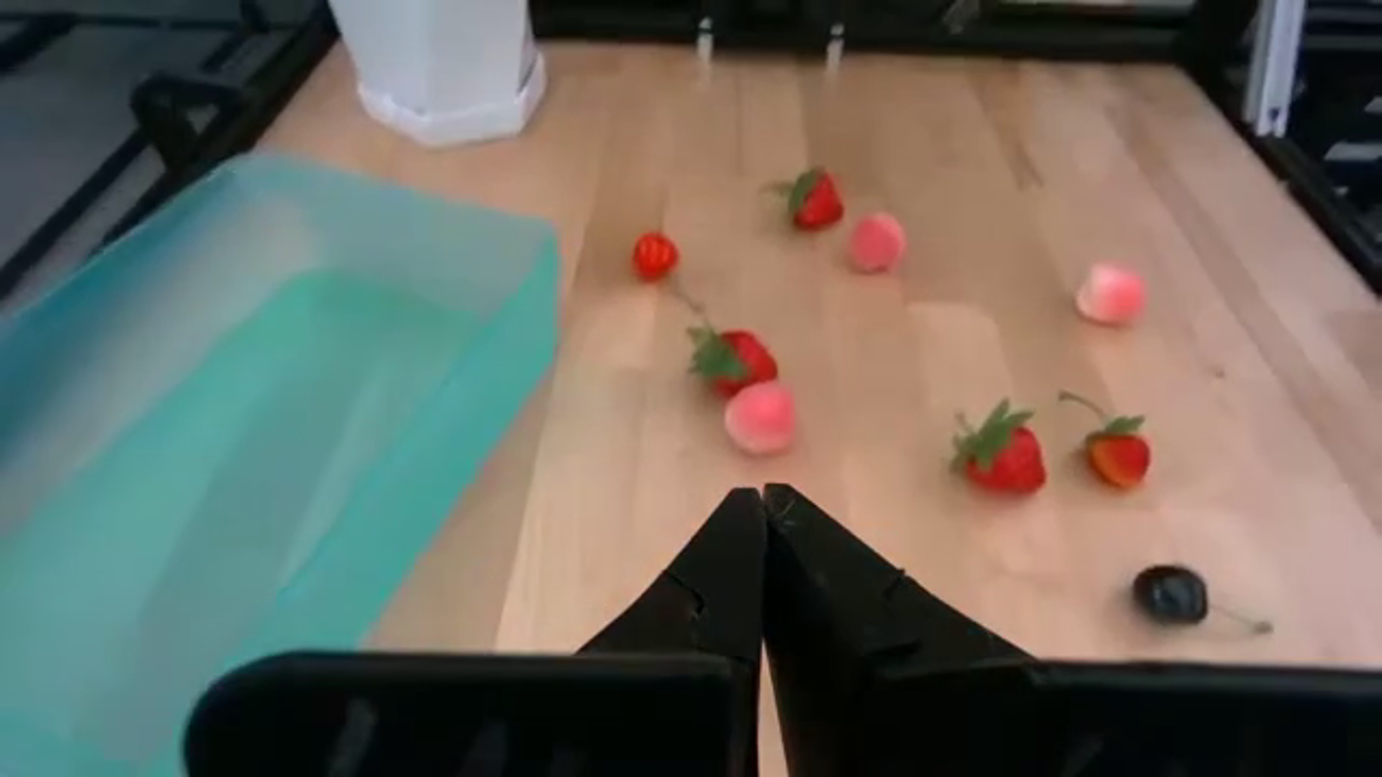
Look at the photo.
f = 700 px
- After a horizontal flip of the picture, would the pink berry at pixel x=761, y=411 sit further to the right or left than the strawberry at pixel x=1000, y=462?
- Right.
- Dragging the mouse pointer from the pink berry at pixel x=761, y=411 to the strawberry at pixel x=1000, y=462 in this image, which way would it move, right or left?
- Right.
